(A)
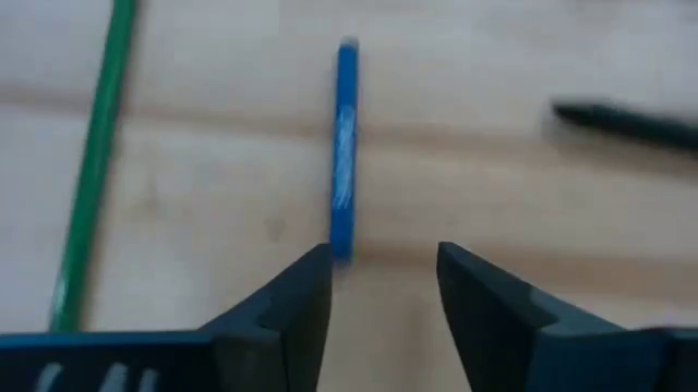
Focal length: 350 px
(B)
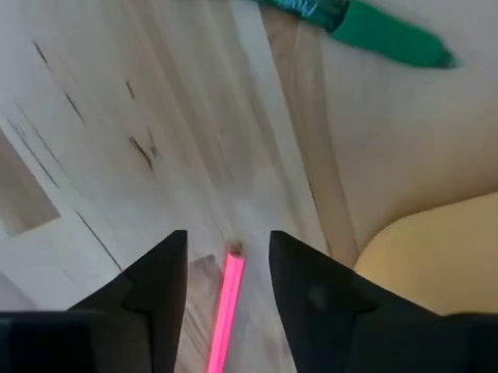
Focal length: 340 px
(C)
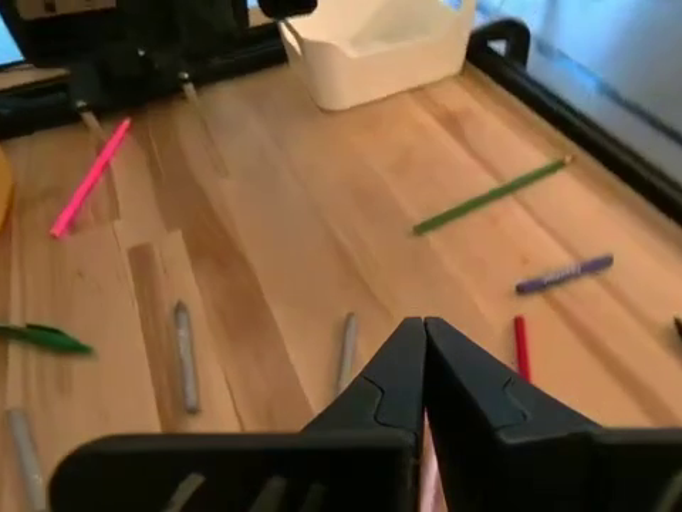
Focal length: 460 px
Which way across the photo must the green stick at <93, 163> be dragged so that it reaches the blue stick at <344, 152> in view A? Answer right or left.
Right
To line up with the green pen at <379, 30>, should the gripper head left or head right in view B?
Right
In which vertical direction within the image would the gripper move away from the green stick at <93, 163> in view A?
Down
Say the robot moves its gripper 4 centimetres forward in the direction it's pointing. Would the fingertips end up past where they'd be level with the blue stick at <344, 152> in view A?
Yes
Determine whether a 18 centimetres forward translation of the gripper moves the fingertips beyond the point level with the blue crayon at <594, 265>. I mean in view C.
No
